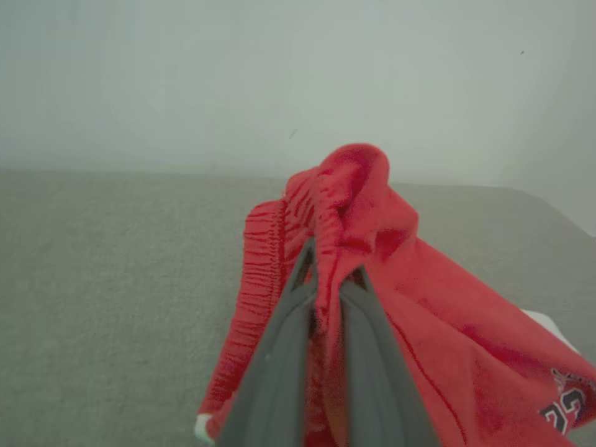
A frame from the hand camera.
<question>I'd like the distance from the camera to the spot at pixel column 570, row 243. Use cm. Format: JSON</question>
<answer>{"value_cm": 41}</answer>
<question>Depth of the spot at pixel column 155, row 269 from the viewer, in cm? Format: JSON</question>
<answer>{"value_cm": 22}</answer>
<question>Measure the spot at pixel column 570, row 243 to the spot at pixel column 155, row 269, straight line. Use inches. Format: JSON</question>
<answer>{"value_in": 22}</answer>
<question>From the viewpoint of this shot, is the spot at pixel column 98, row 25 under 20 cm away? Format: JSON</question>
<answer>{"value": false}</answer>
